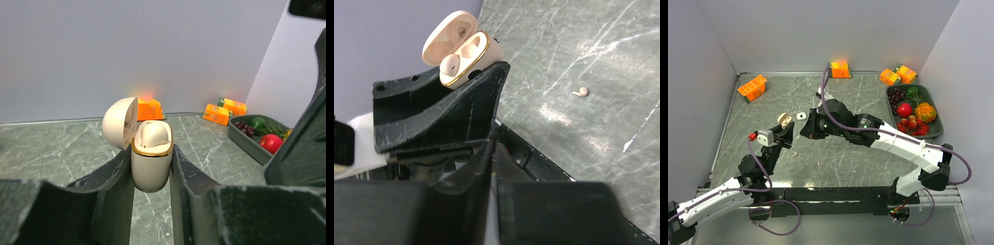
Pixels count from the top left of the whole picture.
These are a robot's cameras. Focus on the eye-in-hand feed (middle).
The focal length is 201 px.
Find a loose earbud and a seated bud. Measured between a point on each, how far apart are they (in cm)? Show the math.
Loose earbud: at (581, 92), depth ≈ 39.7 cm
Seated bud: at (452, 64), depth ≈ 15.5 cm
Offset across the image ≈ 19.8 cm
Depth offset = 39.7 − 15.5 = 24.2 cm
Straight-line distance = √(offset across the image² + depth offset²) = √(19.8² + 24.2²) = 31.3 cm
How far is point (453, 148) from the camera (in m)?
0.190
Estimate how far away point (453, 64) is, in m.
0.155
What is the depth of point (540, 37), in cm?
46.3
